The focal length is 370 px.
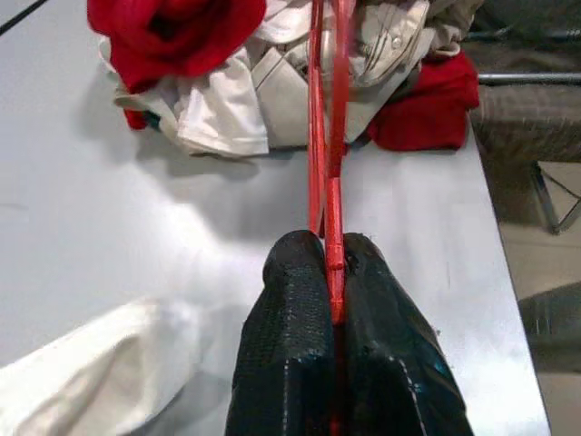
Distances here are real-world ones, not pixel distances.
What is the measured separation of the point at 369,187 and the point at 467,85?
0.17 meters

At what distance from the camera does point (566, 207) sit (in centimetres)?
111.7

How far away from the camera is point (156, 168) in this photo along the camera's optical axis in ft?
1.19

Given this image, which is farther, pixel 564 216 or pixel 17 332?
pixel 564 216

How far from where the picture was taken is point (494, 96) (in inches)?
32.14

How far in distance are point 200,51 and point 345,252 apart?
276mm

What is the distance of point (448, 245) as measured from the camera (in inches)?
11.40

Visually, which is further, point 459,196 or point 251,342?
point 459,196

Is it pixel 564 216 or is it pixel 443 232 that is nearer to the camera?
pixel 443 232

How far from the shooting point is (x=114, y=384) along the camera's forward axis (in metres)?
0.18

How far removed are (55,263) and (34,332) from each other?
5.9cm

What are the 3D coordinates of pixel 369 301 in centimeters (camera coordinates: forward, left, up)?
(6.6, -1.4, -1.5)

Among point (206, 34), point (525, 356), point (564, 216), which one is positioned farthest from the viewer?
point (564, 216)

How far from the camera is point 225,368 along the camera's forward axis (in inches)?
9.64

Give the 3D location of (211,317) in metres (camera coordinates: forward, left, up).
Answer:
(0.267, 0.059, -0.072)

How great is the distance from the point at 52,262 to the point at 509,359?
0.35 meters

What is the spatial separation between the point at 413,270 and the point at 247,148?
0.17 m

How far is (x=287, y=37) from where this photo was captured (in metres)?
0.30

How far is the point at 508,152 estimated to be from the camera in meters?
0.85

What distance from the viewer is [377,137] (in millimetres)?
359

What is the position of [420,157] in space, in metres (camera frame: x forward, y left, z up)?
(0.349, -0.121, 0.057)

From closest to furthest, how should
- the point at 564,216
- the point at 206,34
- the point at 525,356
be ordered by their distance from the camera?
1. the point at 525,356
2. the point at 206,34
3. the point at 564,216

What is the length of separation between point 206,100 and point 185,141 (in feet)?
0.13
